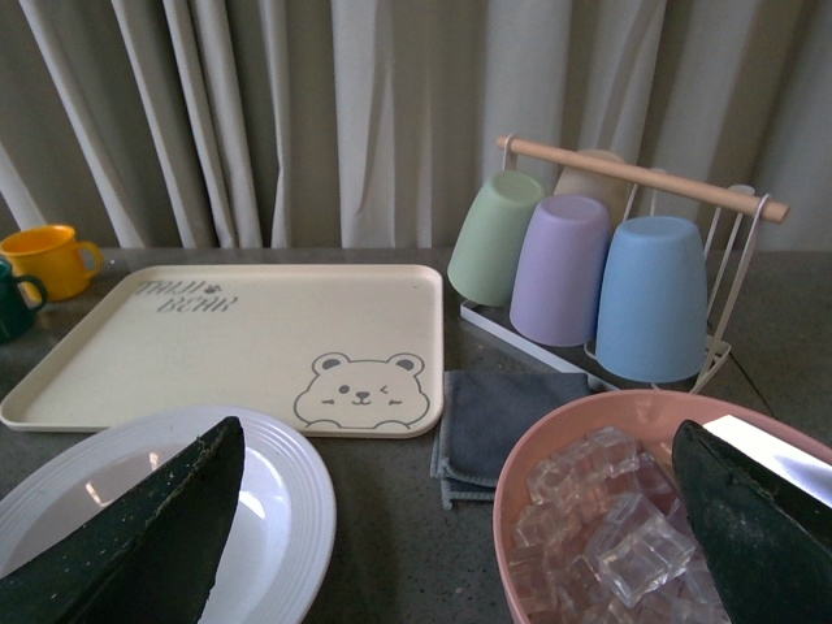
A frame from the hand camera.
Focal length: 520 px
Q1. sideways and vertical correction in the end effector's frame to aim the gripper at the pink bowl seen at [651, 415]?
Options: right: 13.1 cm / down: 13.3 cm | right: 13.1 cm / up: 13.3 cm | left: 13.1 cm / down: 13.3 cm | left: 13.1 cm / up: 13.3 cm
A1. right: 13.1 cm / down: 13.3 cm

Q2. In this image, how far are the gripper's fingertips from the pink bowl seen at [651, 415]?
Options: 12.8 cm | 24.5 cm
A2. 24.5 cm

